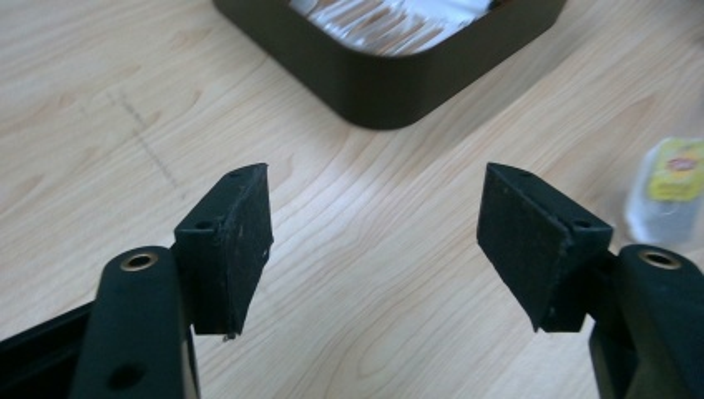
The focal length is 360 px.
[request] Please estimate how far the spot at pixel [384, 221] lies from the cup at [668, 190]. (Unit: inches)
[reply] 6.0
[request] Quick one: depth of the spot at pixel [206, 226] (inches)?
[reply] 3.0
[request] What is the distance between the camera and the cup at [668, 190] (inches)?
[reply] 7.5
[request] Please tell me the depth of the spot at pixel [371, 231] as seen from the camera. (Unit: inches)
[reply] 8.5
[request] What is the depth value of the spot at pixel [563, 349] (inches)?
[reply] 7.2
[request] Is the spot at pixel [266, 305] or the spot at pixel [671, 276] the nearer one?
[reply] spot at pixel [671, 276]
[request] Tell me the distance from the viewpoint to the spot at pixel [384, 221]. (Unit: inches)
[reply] 8.6
